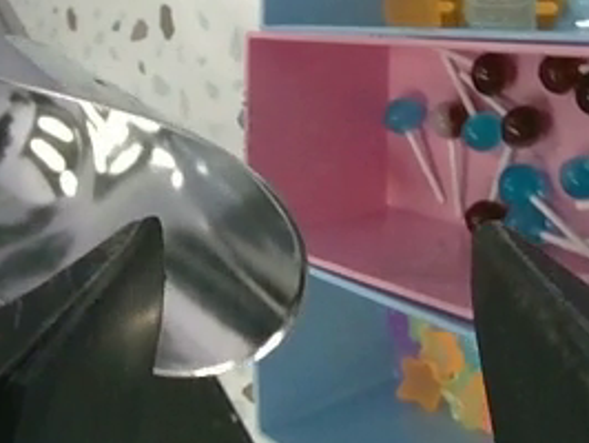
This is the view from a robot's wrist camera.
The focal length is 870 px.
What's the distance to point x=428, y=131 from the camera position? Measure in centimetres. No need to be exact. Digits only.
33
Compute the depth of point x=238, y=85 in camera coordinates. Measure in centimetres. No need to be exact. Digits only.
44
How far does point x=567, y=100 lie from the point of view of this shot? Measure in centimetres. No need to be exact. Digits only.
27
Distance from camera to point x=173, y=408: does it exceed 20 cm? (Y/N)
Y
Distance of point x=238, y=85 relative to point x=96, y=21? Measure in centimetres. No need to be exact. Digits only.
17
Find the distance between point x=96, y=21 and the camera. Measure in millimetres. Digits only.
569
